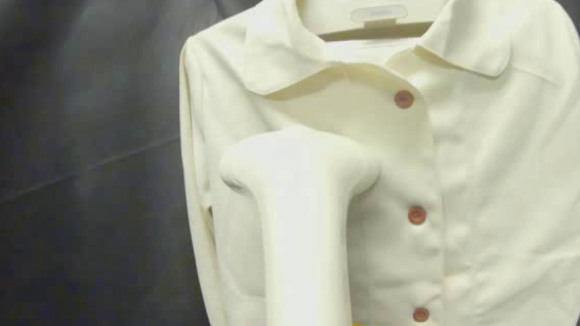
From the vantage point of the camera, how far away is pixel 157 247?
20.01 inches

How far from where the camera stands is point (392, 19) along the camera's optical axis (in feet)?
0.864

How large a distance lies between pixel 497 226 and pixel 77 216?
51.5cm

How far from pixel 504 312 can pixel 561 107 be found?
0.749 ft

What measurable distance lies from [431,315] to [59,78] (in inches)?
21.60

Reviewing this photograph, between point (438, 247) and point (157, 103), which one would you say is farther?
point (157, 103)

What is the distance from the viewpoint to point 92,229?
425mm

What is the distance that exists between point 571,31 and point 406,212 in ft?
0.922

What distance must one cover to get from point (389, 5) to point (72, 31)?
425 millimetres

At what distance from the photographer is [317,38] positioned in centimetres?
26.8

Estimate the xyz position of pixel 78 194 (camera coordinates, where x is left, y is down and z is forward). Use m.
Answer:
(0.301, 0.042, 0.406)

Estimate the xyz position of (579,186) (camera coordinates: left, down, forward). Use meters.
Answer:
(-0.264, 0.016, 0.224)

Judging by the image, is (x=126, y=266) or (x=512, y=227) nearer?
(x=512, y=227)

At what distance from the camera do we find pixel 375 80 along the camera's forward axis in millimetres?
263

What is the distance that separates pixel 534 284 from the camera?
0.237 metres

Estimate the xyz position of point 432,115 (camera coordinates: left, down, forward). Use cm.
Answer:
(-11.6, -4.7, 25.7)

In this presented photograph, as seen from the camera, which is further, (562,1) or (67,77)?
(562,1)

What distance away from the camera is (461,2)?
239 mm

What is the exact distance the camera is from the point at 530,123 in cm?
23.7

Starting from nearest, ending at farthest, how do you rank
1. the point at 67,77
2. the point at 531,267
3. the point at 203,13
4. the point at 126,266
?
the point at 531,267 → the point at 67,77 → the point at 126,266 → the point at 203,13

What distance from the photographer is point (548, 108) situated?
0.756 ft

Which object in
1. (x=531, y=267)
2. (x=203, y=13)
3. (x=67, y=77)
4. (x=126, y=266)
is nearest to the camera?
(x=531, y=267)

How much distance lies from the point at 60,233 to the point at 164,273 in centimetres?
19.8
